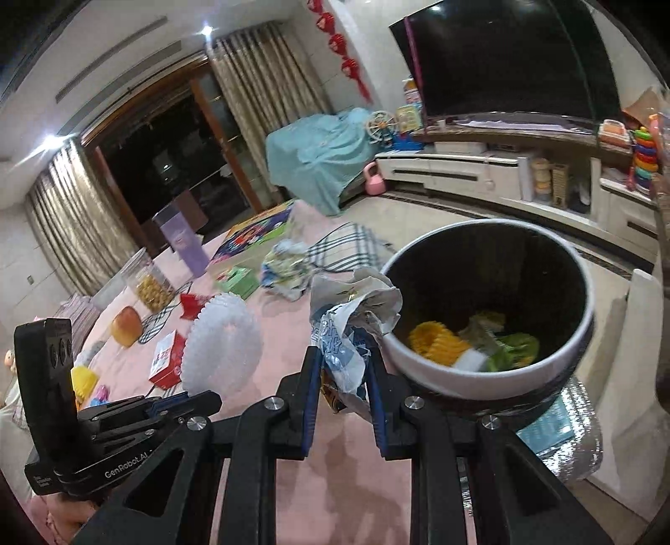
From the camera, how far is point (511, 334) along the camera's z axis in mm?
265

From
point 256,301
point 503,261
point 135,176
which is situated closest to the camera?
point 503,261

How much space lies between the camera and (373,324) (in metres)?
0.129

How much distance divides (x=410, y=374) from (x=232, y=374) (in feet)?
0.426

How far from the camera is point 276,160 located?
2172mm

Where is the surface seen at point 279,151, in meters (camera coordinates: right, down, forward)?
(-0.559, -1.241, 2.080)

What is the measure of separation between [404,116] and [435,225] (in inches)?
34.03

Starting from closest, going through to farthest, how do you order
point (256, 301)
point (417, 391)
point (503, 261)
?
point (417, 391) < point (503, 261) < point (256, 301)

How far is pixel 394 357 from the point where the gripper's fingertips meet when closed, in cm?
6.8

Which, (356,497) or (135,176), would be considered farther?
(135,176)

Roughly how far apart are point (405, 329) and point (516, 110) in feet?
4.227

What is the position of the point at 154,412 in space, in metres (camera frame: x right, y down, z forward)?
(-0.136, 0.091, 0.135)

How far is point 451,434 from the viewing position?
0.201ft

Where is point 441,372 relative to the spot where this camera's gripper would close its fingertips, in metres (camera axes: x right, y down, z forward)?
(0.061, 0.016, 0.016)

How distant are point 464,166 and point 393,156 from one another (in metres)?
0.602

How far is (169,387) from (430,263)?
0.381 m

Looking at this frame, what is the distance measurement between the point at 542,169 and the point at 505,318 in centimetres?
100.3

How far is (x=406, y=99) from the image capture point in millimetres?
1505

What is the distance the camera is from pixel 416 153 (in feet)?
4.653

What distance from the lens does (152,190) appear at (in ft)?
8.585

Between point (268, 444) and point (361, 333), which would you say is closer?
point (268, 444)

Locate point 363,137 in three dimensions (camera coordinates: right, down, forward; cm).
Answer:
(17.1, -113.6, 170.8)

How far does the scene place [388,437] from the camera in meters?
0.066

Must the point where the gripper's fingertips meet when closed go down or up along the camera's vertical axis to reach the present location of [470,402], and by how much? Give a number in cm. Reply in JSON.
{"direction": "down", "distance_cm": 3.9}

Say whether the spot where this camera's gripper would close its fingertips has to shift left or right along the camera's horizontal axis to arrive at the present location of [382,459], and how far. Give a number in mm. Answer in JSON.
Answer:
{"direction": "right", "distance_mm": 26}

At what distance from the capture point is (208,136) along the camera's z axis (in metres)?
2.662

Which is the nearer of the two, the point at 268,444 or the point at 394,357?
the point at 268,444
